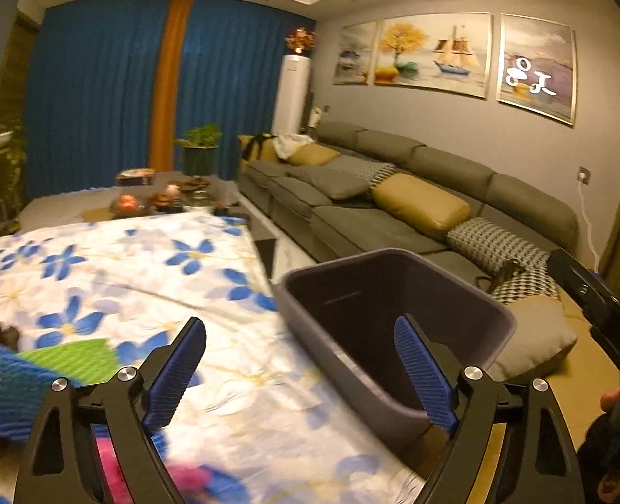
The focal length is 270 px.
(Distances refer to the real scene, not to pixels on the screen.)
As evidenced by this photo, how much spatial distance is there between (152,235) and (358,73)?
275.8 cm

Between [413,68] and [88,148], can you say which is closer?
[413,68]

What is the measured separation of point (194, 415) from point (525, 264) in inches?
51.41

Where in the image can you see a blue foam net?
(0, 391)

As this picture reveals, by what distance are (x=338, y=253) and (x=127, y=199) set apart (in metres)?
1.070

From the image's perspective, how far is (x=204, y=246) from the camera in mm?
424

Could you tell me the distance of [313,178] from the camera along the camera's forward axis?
6.127ft

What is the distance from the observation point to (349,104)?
2519 mm

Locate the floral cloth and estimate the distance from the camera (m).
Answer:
(137, 268), 0.332 m

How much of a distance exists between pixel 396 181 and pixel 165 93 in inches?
100.99

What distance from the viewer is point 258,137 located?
2561 mm

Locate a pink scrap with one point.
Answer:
(189, 479)

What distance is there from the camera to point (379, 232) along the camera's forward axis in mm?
1347

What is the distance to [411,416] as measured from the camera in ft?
0.487

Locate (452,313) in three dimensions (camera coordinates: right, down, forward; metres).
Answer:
(0.201, 0.087, 0.334)

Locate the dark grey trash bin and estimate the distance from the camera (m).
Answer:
(373, 294), 0.408 m

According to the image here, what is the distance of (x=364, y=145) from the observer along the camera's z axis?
2179 mm

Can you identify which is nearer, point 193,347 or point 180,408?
point 193,347

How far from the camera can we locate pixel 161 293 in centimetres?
30.3

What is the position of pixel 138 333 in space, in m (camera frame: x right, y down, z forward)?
(-0.185, 0.089, 0.237)

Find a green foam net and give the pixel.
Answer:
(70,358)

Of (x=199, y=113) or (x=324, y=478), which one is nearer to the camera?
(x=324, y=478)
